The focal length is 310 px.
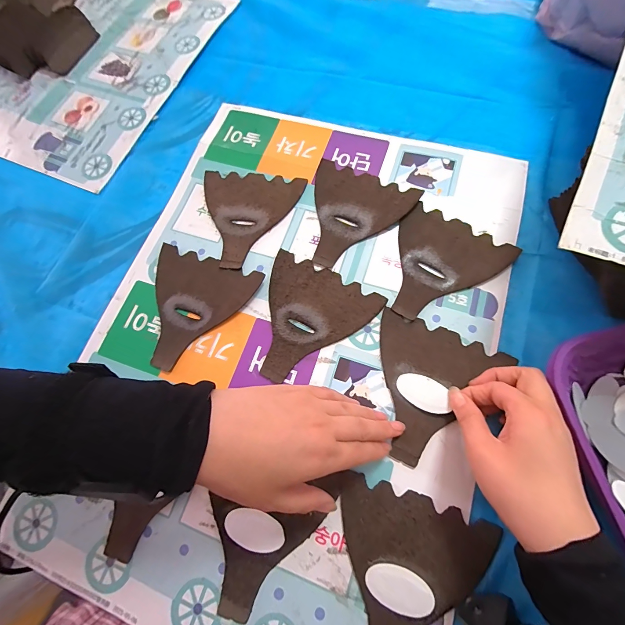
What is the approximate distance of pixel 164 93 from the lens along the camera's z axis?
42.2 cm

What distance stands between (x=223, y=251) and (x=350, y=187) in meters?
0.162

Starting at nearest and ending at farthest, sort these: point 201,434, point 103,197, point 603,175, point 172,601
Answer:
point 201,434 < point 603,175 < point 172,601 < point 103,197

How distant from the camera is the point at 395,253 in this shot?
0.324 metres

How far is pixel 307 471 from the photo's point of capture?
194 millimetres

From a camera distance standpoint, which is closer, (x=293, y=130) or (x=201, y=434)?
(x=201, y=434)

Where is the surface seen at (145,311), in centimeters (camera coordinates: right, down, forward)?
(-17.5, -0.1, 32.2)

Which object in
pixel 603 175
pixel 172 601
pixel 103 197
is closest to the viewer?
pixel 603 175

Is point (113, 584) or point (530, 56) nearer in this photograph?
point (113, 584)

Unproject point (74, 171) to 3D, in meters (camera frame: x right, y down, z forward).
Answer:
(-0.300, -0.178, 0.387)

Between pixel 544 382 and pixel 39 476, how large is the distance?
1.097 feet

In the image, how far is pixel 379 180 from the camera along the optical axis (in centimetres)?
35.1

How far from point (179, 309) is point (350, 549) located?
0.269m

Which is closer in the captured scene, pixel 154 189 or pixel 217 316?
pixel 217 316

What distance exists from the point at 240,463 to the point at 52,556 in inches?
9.14

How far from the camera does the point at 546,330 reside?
0.280m

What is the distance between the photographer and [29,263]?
1.140 ft

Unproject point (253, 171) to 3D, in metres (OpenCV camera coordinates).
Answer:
(-0.071, -0.170, 0.369)

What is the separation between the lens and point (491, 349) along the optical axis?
285mm

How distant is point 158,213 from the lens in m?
0.364

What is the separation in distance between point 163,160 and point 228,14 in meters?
0.273

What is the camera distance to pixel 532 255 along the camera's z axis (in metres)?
0.304

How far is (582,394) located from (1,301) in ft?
1.890
